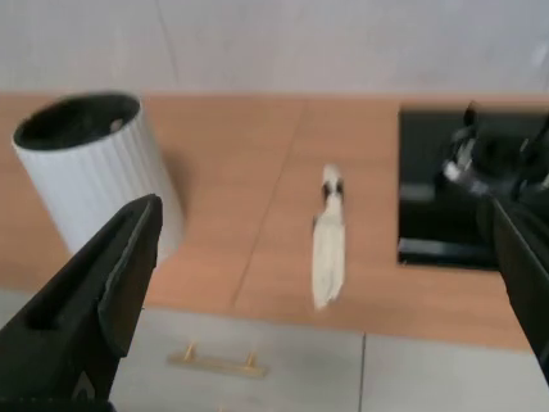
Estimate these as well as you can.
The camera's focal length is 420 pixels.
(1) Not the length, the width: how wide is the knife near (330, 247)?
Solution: Roughly 43 millimetres
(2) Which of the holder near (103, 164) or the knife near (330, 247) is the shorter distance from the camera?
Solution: The holder
